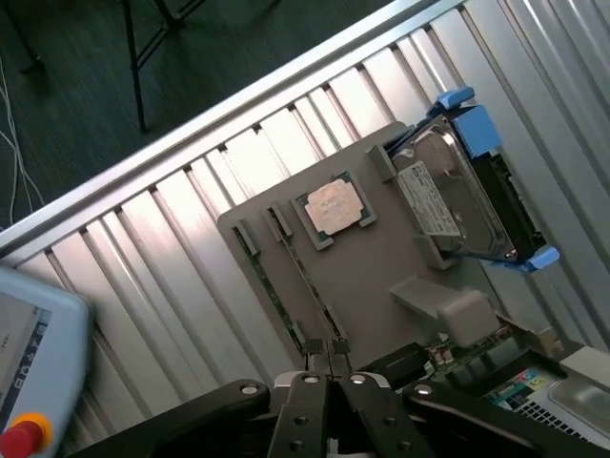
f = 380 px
The image puts the gray holder at column 381, row 277 at a depth of 37 centimetres.
The image puts the hard drive at column 449, row 200 at a depth of 26 centimetres.
The image puts the square silver processor at column 335, row 208 at a depth of 35 centimetres.
The image puts the surface at column 130, row 232 at a depth of 37 centimetres.
The image puts the surface at column 61, row 382 at a depth of 33 centimetres.
The image puts the surface at column 80, row 289 at a depth of 37 centimetres.
By my estimate, the surface at column 447, row 51 is 38 centimetres from the camera.
